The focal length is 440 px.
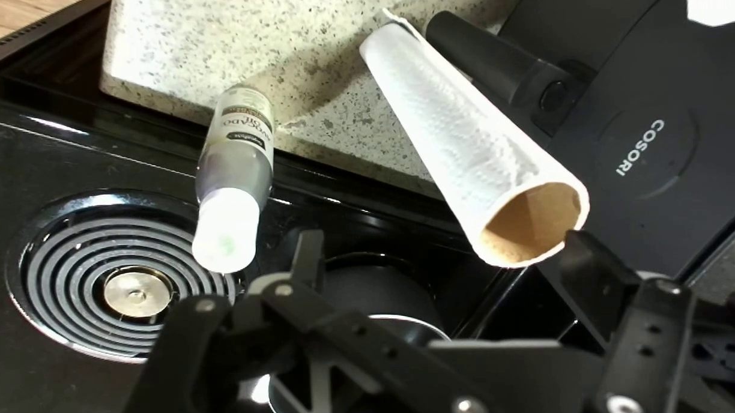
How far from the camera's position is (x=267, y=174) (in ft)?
1.03

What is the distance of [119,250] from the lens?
41.1 cm

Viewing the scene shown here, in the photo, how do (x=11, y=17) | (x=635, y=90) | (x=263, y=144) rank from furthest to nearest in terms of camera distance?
(x=11, y=17)
(x=263, y=144)
(x=635, y=90)

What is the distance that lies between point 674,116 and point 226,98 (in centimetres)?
32.6

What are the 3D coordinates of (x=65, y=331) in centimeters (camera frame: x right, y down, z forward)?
(-31.5, 13.0, 45.6)

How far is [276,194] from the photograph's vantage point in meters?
0.41

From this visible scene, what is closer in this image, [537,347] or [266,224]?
[537,347]

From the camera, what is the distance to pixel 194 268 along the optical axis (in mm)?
436

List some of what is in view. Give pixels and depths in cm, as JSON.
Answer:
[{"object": "roll", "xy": [463, 134], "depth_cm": 21.5}]

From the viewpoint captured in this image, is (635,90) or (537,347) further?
(635,90)

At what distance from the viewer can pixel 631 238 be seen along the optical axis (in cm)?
24.4

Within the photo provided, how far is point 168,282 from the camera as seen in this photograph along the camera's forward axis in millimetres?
445

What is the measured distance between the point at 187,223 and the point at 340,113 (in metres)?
0.18

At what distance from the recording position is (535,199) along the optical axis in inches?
8.14

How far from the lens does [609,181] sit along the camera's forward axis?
26.4 cm

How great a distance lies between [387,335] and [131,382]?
55.6 cm

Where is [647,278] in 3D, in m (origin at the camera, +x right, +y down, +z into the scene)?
(0.078, 0.020, 0.124)

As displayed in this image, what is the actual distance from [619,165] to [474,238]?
0.13 meters
